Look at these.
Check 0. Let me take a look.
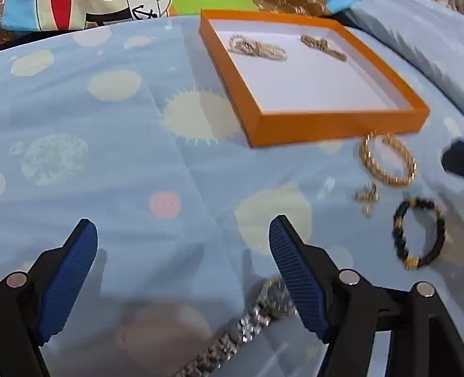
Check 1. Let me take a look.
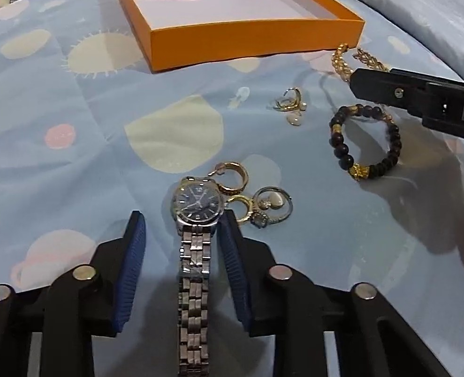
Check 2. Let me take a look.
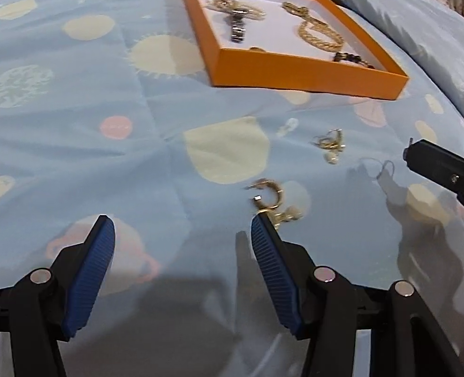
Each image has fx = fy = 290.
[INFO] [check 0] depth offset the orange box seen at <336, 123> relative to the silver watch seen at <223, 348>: 9 cm
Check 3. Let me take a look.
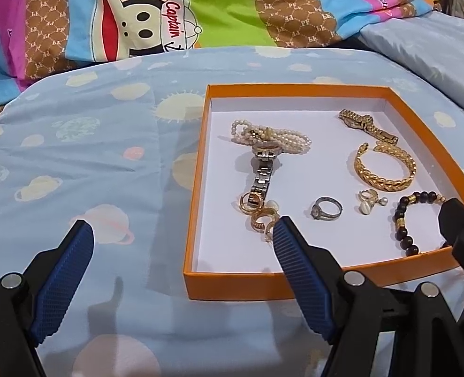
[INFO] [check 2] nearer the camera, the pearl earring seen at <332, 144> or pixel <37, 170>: pixel <37, 170>
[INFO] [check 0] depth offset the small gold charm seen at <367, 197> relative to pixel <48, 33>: -10 cm
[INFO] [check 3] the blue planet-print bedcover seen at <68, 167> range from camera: 23 cm
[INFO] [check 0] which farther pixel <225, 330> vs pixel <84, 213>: pixel <84, 213>
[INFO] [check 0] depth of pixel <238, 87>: 22 cm
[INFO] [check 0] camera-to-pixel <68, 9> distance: 30 cm
